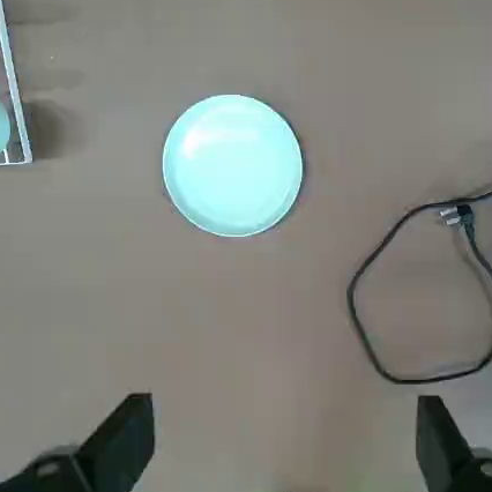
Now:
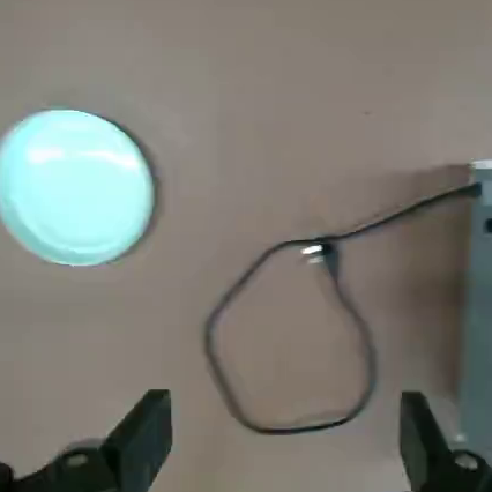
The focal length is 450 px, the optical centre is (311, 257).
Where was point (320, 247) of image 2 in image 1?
[455, 209]
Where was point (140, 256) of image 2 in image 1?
[290, 226]
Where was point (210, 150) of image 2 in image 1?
[354, 125]
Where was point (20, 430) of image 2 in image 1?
[184, 387]
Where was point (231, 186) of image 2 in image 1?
[373, 157]
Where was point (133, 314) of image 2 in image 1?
[283, 279]
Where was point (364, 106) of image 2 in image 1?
out of view
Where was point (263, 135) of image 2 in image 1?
[402, 108]
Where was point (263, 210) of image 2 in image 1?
[402, 178]
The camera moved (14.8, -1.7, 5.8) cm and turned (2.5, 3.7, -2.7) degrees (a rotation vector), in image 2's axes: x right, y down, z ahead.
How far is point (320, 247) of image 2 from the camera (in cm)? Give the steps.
Match in image 1: (455, 209)
Lens distortion: small
Without the rotation = (455, 209) rotated by (-2.5, -3.7, 2.7) degrees = (425, 235)
Shift in x = 425 - 320 = 105 px
Pixels from centre = 425 - 311 = 114 px
Depth = (focal length × move right - pixels from centre × move ahead) / shift = (450 × 14.8 - 114 × 5.8) / 105 = (6660 - 661.2) / 105 = 5998.8 / 105 = 57.1 cm
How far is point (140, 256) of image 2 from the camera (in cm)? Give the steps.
Match in image 1: (290, 226)
Lens distortion: small
Without the rotation = (290, 226) rotated by (-2.5, -3.7, 2.7) degrees = (262, 244)
Shift in x = 262 - 140 = 122 px
Pixels from centre = 262 - 311 = -49 px
Depth = (focal length × move right - pixels from centre × move ahead) / shift = (450 × 14.8 - (-49) × 5.8) / 122 = (6660 - (-284.2)) / 122 = 6944.2 / 122 = 56.9 cm
